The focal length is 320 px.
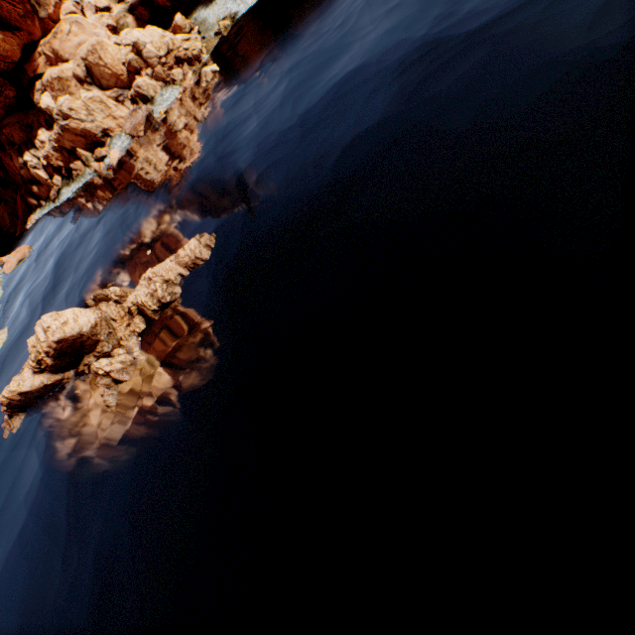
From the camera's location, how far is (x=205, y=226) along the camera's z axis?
59.0ft

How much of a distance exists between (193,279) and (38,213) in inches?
2069

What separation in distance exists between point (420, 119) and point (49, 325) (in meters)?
20.3

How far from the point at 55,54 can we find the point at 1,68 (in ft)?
27.1

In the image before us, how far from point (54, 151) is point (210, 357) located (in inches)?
1993

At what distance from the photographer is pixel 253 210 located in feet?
52.3

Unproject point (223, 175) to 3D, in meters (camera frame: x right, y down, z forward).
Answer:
(-5.92, -8.99, 20.05)

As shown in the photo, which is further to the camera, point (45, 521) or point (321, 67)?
point (321, 67)

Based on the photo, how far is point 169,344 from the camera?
47.3ft

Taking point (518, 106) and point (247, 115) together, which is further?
point (247, 115)

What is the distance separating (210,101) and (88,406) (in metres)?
27.6

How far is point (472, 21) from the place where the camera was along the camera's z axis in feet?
44.7

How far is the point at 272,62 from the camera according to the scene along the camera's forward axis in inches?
989

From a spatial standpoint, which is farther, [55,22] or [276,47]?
[55,22]

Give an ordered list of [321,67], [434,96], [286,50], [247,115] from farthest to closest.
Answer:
[286,50]
[247,115]
[321,67]
[434,96]

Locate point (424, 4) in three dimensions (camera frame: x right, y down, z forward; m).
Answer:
(5.56, -16.33, 16.56)

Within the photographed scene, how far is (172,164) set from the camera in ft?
87.0

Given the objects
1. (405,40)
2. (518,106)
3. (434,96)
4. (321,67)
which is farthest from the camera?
(321,67)

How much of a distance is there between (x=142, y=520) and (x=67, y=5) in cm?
7780

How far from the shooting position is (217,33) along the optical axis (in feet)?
134

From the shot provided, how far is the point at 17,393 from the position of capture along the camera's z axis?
18078 millimetres

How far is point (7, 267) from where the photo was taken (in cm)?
4225

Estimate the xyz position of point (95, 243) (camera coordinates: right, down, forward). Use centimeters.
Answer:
(-1931, -644, 2764)
